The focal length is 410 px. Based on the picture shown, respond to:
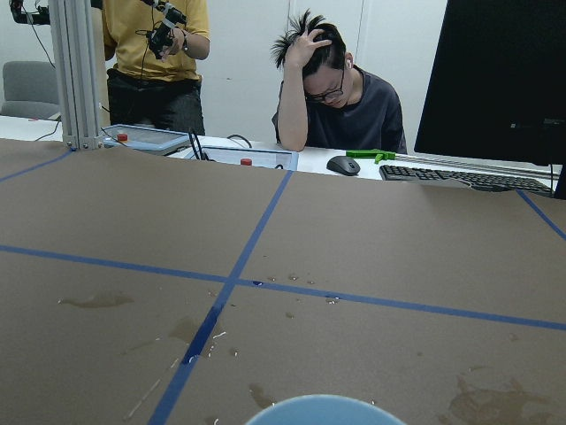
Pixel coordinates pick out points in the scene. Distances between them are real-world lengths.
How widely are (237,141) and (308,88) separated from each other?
31.7 cm

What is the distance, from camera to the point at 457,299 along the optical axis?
0.39 m

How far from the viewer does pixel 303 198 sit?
2.036 feet

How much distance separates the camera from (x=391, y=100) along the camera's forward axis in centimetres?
139.1

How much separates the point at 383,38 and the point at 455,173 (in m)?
1.56

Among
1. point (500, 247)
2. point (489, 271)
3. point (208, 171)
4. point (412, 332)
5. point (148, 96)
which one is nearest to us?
point (412, 332)

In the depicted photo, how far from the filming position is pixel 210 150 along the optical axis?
1175 millimetres

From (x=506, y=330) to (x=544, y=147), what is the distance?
0.62 metres

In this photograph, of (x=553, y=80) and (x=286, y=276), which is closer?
(x=286, y=276)

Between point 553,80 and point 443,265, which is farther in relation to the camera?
point 553,80

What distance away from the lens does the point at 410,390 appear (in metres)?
0.28

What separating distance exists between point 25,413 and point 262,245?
0.27 metres

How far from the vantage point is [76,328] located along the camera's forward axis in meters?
0.31

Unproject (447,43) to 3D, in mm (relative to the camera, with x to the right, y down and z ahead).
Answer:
(299, -305, 743)

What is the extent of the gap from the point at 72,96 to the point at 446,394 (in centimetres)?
74.8

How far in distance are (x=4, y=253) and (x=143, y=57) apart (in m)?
1.61

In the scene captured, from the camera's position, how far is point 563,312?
378 mm

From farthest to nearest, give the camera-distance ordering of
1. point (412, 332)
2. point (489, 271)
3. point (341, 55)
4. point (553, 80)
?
point (341, 55) > point (553, 80) > point (489, 271) > point (412, 332)

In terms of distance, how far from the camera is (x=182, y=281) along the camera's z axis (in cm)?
38.4

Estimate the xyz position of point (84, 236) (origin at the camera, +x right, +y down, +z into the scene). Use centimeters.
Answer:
(-22.1, 2.9, 45.4)

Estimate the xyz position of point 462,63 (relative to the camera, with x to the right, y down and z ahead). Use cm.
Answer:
(33.2, -27.4, 75.6)

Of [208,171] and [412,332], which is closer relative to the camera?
[412,332]

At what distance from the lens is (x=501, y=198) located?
0.68 m
